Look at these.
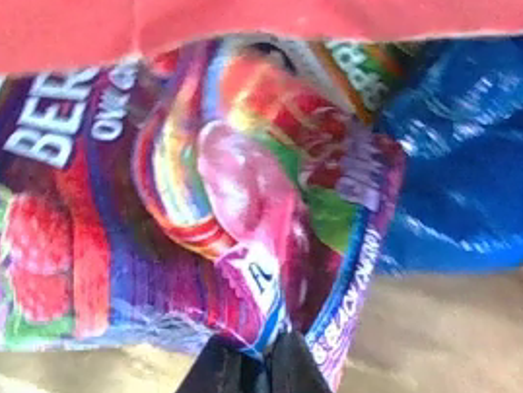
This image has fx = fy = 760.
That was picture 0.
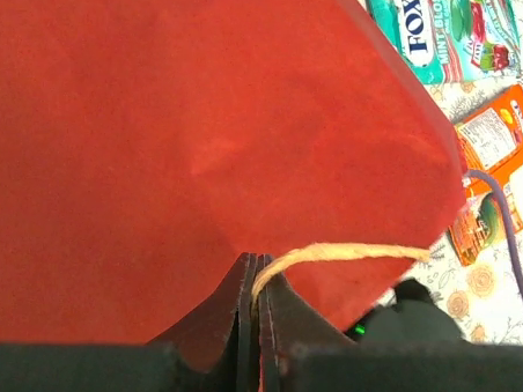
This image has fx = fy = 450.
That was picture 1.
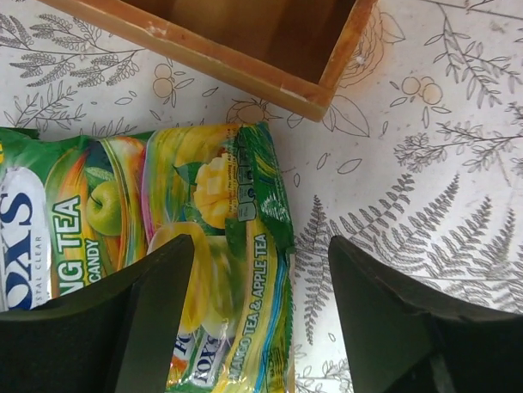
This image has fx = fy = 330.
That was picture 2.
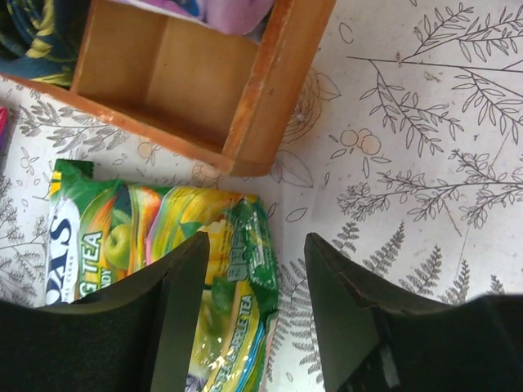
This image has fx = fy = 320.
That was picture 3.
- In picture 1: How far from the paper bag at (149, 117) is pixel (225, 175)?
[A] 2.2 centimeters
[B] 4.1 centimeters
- B
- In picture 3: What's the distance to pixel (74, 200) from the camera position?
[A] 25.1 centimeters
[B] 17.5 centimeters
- B
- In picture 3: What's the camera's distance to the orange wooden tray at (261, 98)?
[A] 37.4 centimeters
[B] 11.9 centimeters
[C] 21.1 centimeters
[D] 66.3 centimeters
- B
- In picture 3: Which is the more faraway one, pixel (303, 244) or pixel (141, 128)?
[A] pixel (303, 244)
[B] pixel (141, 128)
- A
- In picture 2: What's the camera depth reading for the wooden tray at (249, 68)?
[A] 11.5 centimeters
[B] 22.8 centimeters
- A
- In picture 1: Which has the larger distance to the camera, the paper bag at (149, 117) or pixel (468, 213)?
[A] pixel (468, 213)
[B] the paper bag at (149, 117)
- A
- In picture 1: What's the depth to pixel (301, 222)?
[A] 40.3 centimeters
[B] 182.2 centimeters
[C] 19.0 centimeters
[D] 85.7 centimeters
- C
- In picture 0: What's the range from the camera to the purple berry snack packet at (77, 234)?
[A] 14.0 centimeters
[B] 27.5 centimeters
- A
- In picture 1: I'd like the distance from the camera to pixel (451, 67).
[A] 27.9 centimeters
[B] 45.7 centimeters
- B
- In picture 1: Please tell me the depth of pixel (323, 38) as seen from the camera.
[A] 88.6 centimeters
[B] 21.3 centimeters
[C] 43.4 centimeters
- B
